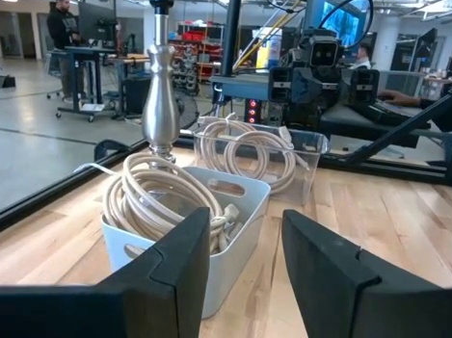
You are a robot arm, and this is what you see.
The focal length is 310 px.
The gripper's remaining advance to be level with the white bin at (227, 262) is 15.0 cm.
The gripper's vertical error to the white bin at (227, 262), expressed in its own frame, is 12.8 cm down.
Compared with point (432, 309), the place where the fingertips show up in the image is higher.
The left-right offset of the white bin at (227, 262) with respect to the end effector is 0.2 cm left.
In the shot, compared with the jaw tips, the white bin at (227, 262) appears lower.
